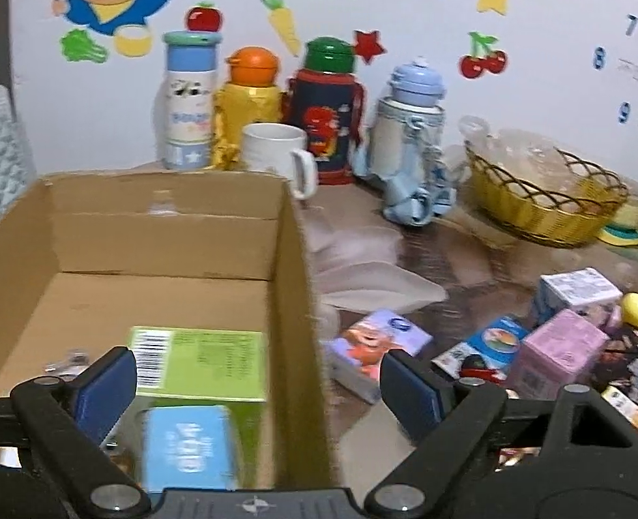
farther from lens, the green carton at (199, 362) or the small blue box at (190, 447) = The green carton.
farther from camera (point (534, 358) vs the open cardboard box at (171, 242)) = The open cardboard box at (171, 242).
point (208, 236) depth (from camera) = 41 centimeters.
depth reading for point (461, 287) = 48 centimeters.
distance between the open cardboard box at (171, 242) and the small blue box at (190, 447) = 26 centimeters.
nearest to cam (point (562, 165)|point (586, 325)) = Point (586, 325).
camera-to-point (558, 46) distance = 66 centimeters.
